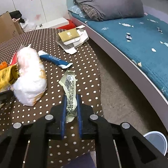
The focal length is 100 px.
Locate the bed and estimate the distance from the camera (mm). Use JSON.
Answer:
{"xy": [154, 48], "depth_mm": 642}

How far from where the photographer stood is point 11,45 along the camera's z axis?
335 mm

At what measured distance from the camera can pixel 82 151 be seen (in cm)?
12.6

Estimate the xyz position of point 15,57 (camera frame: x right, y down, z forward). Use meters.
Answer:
(-0.199, -0.072, 0.245)

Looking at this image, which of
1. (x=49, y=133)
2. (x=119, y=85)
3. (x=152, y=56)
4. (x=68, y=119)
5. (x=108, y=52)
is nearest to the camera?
(x=49, y=133)

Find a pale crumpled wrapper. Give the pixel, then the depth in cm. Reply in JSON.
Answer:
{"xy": [70, 89], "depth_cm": 13.2}

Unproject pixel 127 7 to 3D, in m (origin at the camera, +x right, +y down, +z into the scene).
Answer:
(0.577, -0.900, 0.930)

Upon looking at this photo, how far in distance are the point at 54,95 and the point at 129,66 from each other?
62.2cm

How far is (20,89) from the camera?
0.162 m

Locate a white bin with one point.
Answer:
[156, 140]

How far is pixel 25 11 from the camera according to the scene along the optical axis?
40.95 inches

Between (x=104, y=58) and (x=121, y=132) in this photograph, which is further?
(x=104, y=58)

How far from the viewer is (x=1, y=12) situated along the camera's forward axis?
845mm

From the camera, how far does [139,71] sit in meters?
0.573

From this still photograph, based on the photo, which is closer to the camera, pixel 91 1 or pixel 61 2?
pixel 91 1

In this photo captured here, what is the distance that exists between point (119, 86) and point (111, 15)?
0.787 metres

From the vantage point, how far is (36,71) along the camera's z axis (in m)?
0.170

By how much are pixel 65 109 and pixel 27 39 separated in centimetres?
36.4

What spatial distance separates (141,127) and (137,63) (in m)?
0.533

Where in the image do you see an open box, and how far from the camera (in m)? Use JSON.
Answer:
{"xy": [71, 38], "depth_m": 0.232}

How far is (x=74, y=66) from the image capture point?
213 mm

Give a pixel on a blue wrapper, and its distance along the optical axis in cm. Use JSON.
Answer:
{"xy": [54, 59], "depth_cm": 21.6}
